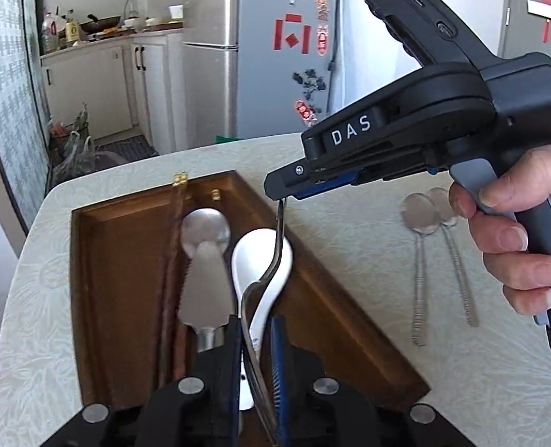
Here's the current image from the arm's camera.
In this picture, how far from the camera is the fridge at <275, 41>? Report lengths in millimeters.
Approximately 838 mm.

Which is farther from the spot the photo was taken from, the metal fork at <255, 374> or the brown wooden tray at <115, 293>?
The brown wooden tray lies farther out.

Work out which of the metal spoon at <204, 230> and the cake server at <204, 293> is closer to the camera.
The cake server.

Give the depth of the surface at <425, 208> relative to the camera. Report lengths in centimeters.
Somewhere near 31.1 cm.

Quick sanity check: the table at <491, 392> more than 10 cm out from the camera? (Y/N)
Y

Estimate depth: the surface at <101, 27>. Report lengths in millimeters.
I'd say 1570 mm.

